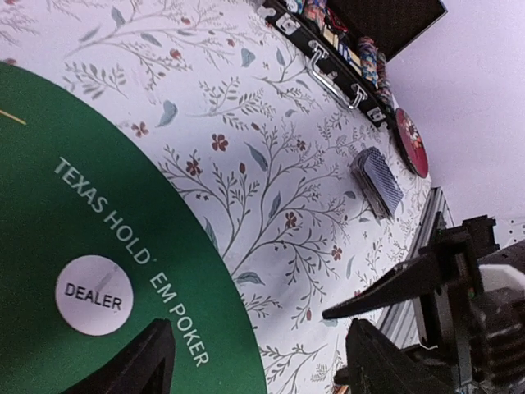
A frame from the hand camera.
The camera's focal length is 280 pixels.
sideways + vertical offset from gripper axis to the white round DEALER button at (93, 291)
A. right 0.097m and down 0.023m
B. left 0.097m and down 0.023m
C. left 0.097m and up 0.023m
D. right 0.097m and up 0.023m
B
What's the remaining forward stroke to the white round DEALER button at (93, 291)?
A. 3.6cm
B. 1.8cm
A
